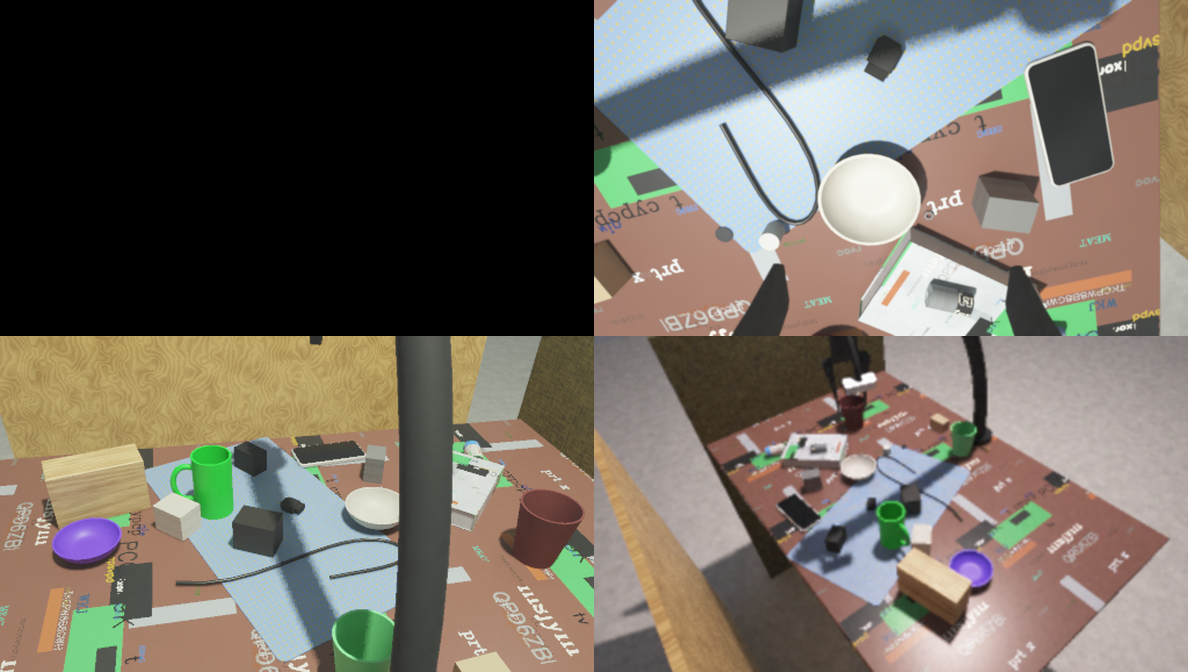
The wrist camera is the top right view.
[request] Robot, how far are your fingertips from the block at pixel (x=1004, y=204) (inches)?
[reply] 11.6 inches.
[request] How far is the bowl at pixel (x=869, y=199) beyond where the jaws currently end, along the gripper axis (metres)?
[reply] 0.292 metres.
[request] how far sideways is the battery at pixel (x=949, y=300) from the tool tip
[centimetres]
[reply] Right by 5.9 centimetres.
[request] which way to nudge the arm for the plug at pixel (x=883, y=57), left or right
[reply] Left.
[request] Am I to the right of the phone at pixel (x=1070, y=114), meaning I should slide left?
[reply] No.
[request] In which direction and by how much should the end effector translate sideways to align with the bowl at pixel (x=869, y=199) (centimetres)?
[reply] Left by 3.1 centimetres.
